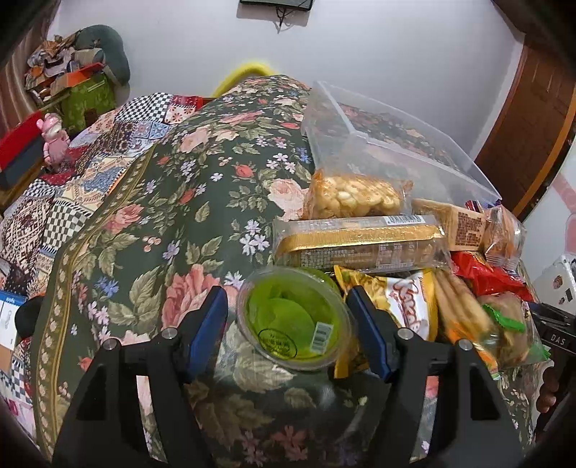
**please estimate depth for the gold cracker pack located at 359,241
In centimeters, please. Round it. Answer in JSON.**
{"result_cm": 13}

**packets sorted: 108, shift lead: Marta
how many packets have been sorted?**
108 packets

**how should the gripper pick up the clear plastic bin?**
Pinch one wall at the rim, lift gently

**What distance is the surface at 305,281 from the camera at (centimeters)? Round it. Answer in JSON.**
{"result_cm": 10}

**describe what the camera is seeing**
A gripper is over a dark floral cloth with a round green-lidded container, a bunch of wrapped snack-like packets and a clear plastic bin.

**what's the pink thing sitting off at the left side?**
It looks like a small pink plush or figurine.

